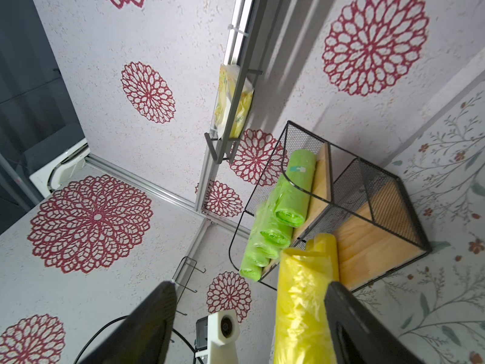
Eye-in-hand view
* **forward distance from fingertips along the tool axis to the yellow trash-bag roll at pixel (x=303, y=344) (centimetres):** 3.0
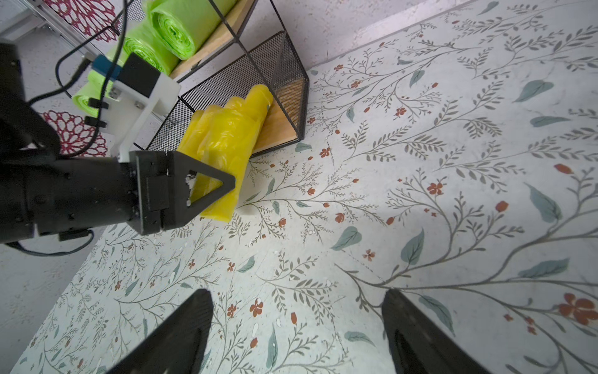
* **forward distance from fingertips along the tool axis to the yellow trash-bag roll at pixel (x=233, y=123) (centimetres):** 25.1
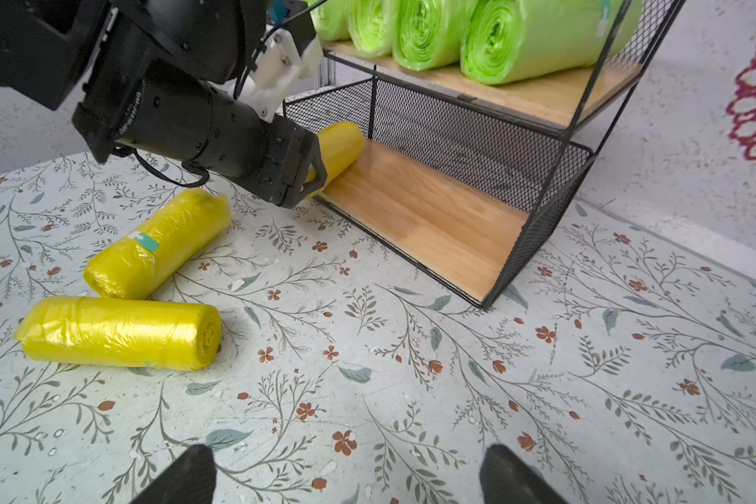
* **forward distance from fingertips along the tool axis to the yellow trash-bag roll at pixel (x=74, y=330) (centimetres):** 13.0
